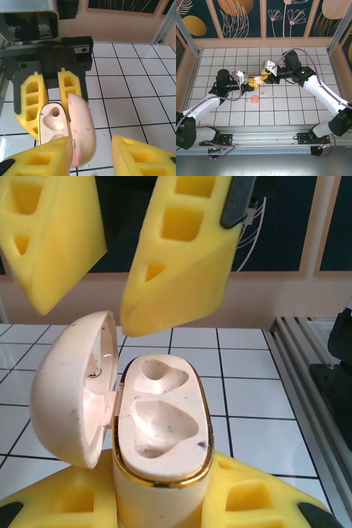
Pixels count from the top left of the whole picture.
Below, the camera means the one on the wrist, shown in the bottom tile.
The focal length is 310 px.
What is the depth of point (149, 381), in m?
0.092
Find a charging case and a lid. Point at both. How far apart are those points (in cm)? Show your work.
Charging case: at (163, 419), depth ≈ 7.7 cm
Lid: at (69, 393), depth ≈ 6.0 cm
Gap across the image ≈ 2.0 cm
Depth gap = 7.7 - 6.0 = 1.7 cm
Distance = √(gap across the image² + depth gap²) = √(2.0² + 1.7²) = 2.6 cm
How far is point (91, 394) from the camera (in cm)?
8.1
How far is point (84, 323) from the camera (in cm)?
7.7
